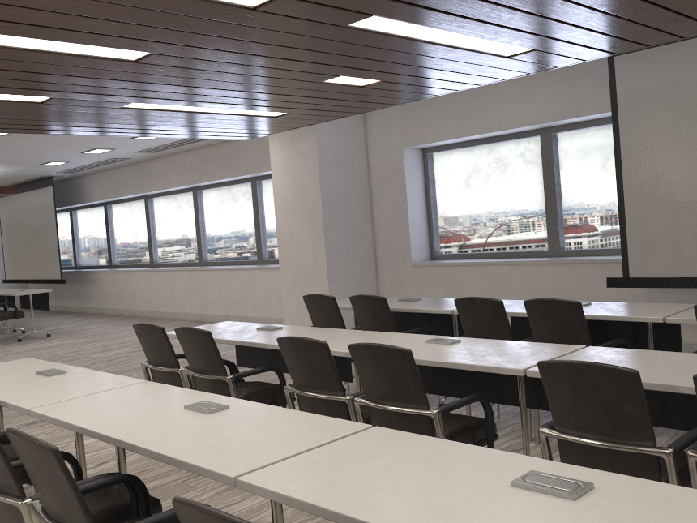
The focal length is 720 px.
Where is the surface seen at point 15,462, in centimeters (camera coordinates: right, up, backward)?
(-129, -78, -282)

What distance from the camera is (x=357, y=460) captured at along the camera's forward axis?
2104 millimetres

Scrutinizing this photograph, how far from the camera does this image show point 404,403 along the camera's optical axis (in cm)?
318

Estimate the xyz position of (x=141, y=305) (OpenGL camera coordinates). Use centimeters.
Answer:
(-397, -84, -1384)

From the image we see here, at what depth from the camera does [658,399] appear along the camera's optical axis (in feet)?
10.7

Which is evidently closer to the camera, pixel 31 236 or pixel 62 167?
pixel 62 167

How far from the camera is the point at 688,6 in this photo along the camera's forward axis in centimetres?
375

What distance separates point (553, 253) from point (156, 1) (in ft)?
19.3

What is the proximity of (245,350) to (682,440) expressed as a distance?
11.8ft

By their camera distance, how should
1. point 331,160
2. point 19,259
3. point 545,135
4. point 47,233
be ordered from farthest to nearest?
point 19,259
point 47,233
point 331,160
point 545,135

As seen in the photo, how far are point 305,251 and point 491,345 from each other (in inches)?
213

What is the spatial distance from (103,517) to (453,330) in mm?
3753

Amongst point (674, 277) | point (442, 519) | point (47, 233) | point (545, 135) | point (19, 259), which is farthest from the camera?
point (19, 259)

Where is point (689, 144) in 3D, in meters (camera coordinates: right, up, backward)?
(2.77, 0.95, -5.81)

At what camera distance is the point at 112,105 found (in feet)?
17.1

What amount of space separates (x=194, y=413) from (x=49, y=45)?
80.4 inches

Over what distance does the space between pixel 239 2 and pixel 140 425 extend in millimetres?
1819

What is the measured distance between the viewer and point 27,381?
3779mm

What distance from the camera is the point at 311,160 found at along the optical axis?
8.71 m

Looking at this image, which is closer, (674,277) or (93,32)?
(93,32)

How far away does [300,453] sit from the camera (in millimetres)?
2227

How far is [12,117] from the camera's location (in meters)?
5.40

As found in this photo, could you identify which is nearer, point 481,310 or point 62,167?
point 481,310
